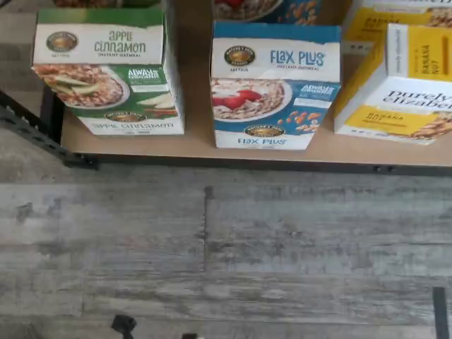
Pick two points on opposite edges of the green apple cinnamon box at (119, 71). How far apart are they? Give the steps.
Actual size ≈ 14.3 cm
Edges: (34, 71), (176, 71)
Size in pixels = 176 - 34 = 142 px
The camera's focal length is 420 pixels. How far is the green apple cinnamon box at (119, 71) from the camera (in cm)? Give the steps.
Distance from the camera = focal length * actual size / size in pixels = 420 * 14.3 / 142 = 42.3 cm
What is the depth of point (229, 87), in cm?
41.2
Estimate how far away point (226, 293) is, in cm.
63.5
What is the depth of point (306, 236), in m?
0.649
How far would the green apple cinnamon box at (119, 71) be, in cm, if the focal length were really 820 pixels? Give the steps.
Distance from the camera = focal length * actual size / size in pixels = 820 * 14.3 / 142 = 82.6 cm
